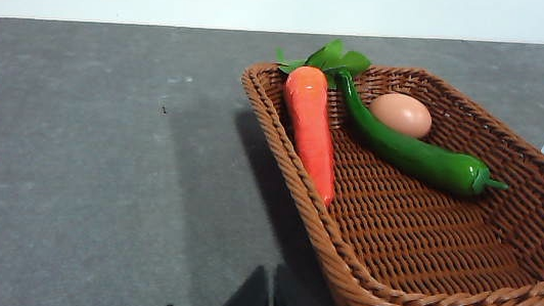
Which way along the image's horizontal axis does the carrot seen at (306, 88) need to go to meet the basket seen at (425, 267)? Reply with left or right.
right
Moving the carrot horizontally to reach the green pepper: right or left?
right
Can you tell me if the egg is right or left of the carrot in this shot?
right
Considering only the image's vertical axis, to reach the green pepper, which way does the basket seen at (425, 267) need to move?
up
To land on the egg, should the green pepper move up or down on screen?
up
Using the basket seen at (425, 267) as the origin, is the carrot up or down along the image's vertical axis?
up
